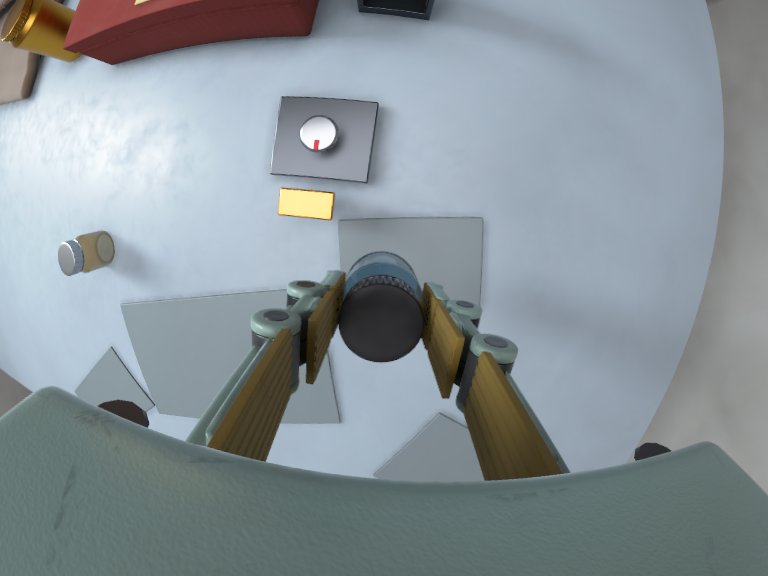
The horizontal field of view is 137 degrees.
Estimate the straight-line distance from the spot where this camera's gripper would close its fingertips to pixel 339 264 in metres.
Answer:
0.211

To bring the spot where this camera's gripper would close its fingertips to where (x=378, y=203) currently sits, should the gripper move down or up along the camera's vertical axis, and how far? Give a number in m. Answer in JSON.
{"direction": "up", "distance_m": 0.116}

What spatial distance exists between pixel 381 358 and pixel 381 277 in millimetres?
49

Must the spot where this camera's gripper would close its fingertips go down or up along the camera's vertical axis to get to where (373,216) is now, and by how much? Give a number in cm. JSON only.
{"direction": "up", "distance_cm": 10.1}

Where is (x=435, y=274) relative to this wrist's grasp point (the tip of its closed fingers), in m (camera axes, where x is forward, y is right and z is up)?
(0.198, 0.065, 0.031)

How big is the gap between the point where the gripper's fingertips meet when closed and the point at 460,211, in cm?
23.2

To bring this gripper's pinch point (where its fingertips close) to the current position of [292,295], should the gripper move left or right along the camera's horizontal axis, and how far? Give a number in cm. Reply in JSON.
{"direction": "left", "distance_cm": 4.7}

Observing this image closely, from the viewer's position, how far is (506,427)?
0.280ft

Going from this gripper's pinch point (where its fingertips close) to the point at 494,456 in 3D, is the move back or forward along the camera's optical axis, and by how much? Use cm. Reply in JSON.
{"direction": "back", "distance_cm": 11.2}

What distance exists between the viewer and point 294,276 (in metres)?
0.402

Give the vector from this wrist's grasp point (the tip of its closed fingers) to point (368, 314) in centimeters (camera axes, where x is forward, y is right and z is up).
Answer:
(-1.5, -0.8, -0.1)

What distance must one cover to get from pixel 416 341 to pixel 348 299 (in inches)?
1.88

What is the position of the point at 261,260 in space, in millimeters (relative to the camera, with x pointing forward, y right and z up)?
(396, -160, 36)

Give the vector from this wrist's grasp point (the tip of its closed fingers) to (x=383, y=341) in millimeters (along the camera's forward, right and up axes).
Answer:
(-10, 1, -18)

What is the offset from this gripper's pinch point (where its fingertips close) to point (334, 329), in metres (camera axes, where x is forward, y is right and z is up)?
(-0.008, -0.029, -0.011)

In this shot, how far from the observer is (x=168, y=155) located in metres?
0.353

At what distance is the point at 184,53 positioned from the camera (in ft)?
1.015

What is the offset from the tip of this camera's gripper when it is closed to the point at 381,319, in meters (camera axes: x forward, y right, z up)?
(-0.014, 0.000, -0.004)

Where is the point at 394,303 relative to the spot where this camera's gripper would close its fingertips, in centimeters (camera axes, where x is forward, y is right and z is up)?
(-1.7, 0.7, 0.5)

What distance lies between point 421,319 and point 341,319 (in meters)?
0.047
